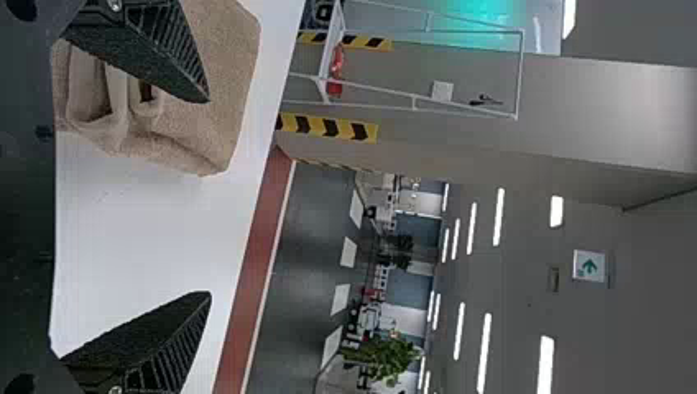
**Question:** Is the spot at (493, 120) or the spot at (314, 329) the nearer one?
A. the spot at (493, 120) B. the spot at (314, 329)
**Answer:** A

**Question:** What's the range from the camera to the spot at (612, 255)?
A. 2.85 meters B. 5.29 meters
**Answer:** A

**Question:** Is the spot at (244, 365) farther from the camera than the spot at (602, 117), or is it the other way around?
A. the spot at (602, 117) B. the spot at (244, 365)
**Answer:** B

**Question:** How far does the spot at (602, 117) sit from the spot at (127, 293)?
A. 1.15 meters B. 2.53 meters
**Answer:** B

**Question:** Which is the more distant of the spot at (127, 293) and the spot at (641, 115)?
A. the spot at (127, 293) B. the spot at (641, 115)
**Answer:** B

